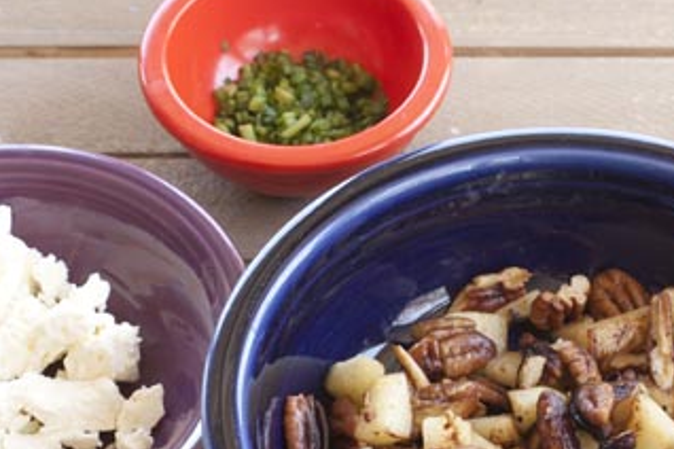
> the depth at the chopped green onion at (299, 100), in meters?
0.711 m.
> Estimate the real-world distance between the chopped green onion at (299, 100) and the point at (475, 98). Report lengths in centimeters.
7.1 cm.
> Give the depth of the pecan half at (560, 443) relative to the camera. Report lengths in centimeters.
58.6 cm.
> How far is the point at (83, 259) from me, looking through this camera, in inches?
26.5 in.
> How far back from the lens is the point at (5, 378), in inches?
24.8 in.
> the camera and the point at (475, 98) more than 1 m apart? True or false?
False.
